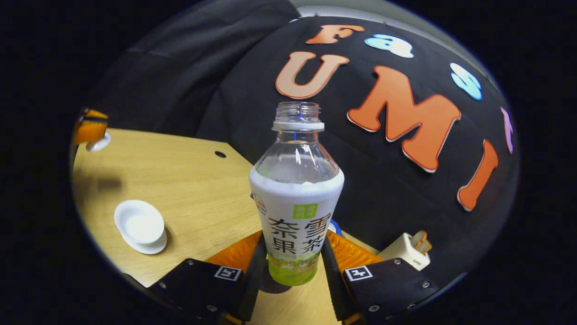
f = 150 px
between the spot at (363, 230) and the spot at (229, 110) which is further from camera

the spot at (229, 110)

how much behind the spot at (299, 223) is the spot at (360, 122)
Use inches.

approximately 12.1 inches

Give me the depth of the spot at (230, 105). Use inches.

approximately 24.5 inches

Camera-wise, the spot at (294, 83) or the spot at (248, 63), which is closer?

the spot at (294, 83)

